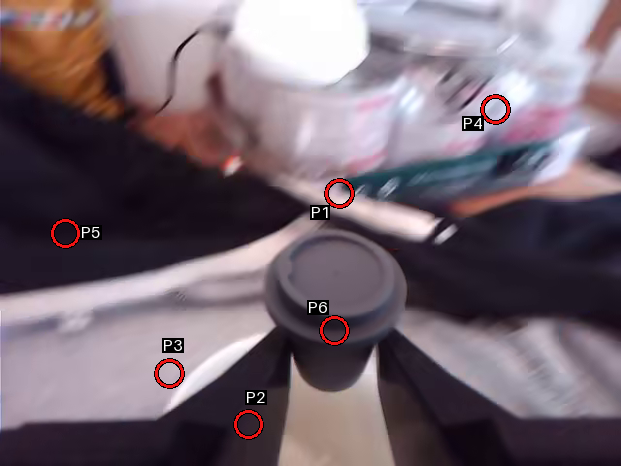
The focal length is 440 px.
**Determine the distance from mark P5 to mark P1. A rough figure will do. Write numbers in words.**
Seventeen centimetres

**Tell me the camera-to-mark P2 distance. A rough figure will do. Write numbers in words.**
Eight centimetres

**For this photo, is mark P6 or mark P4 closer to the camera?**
Mark P6

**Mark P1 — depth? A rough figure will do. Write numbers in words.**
Thirty centimetres

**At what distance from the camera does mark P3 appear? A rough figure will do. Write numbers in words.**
Twenty-three centimetres

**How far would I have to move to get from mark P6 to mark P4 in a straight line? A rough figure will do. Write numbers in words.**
Thirty-five centimetres

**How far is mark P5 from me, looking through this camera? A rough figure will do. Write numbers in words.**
Twenty-six centimetres

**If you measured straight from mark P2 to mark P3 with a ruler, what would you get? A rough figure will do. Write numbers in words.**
Seventeen centimetres

